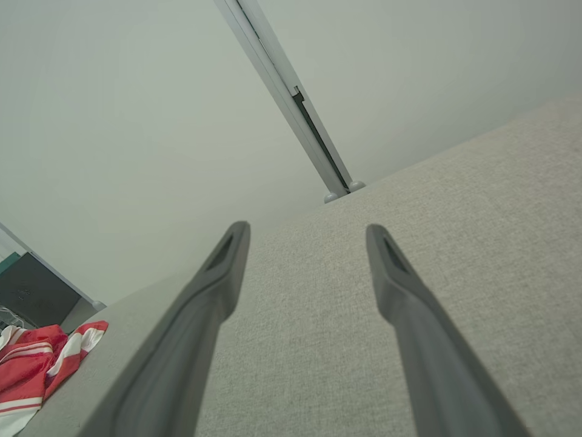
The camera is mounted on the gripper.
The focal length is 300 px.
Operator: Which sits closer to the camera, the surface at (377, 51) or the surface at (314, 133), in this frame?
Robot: The surface at (377, 51).
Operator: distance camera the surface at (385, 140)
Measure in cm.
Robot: About 65.1 cm.
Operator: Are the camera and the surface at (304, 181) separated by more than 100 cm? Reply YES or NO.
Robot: NO.
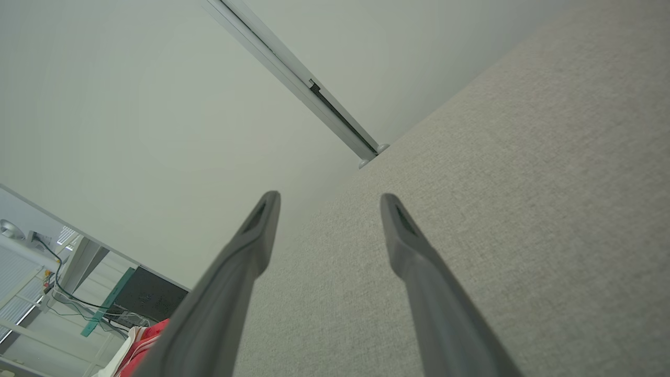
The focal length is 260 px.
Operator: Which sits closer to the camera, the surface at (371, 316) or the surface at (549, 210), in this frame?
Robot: The surface at (549, 210).
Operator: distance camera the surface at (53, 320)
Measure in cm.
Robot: About 207.1 cm.
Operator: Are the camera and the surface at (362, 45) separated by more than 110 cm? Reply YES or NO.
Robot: NO.
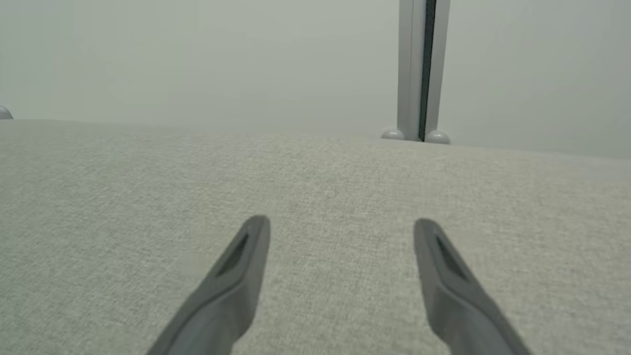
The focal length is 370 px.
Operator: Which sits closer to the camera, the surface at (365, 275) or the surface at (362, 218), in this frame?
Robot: The surface at (365, 275).
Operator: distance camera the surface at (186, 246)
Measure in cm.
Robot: About 19.9 cm.
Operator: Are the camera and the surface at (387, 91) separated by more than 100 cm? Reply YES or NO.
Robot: NO.
